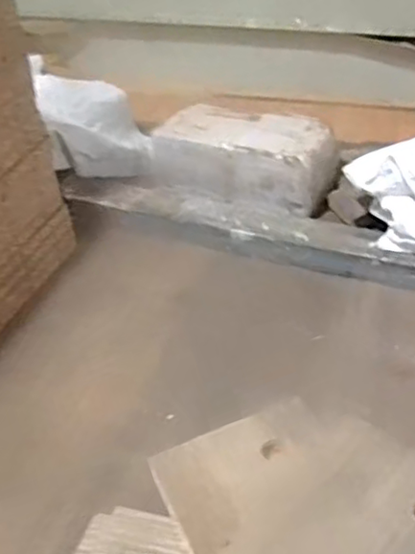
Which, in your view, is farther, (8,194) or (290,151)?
(290,151)

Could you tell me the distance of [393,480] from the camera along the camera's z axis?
0.31 m

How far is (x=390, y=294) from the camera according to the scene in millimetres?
710

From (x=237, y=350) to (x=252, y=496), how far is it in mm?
342

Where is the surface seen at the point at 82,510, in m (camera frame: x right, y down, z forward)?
(-0.106, 0.199, 0.545)

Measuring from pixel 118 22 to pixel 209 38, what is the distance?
0.18m

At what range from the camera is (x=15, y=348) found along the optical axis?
27.79 inches

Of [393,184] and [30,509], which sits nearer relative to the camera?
[30,509]

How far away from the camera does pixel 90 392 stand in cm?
63.2

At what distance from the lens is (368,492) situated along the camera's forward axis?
30.2cm

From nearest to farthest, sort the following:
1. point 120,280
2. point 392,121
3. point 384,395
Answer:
point 384,395 → point 120,280 → point 392,121

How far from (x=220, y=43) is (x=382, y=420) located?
0.83 metres

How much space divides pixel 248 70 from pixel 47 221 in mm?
559

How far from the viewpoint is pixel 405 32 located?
41.88 inches

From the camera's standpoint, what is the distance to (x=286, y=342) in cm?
66.7

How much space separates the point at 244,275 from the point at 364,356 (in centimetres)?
17.7

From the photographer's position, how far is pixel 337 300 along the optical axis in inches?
27.95

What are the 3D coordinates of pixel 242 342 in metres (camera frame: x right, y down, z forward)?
(0.038, 0.069, 0.668)

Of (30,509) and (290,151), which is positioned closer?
(30,509)

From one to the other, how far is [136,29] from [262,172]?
0.57 meters

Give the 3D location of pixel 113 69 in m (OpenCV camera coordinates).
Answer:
(-0.171, -0.381, 1.218)

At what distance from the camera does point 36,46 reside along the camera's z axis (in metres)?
1.24

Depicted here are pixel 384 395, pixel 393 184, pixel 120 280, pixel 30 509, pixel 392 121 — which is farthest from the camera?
pixel 392 121
